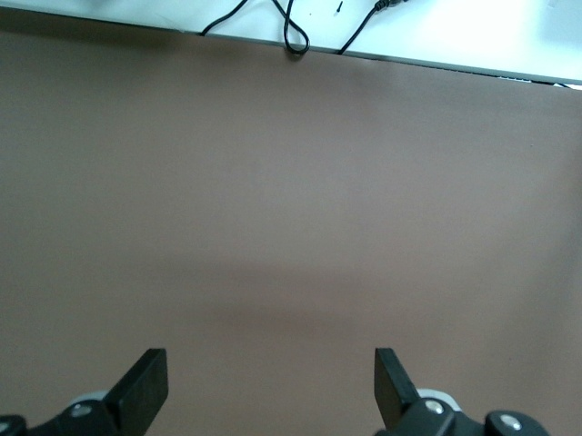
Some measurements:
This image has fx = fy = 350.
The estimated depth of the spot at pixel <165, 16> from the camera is 55.2cm.
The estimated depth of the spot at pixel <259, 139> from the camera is 56.0cm.
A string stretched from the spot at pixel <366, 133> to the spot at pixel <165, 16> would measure 36.7cm.
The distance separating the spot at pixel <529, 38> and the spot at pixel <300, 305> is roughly 56.4cm.
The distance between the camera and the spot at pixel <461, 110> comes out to 56.2cm.
